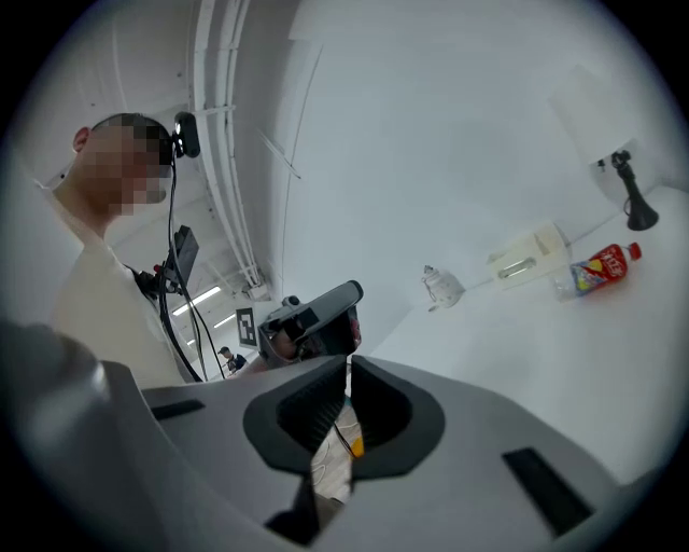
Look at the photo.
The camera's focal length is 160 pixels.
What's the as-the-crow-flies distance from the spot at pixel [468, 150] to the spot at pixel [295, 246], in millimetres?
1864 mm
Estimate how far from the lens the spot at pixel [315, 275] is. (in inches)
73.3 in
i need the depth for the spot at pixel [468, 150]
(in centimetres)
37.2 cm
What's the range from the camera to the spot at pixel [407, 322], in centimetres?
78.6 cm
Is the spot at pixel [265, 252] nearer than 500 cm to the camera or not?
yep
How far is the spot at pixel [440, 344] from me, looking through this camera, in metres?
0.434 m
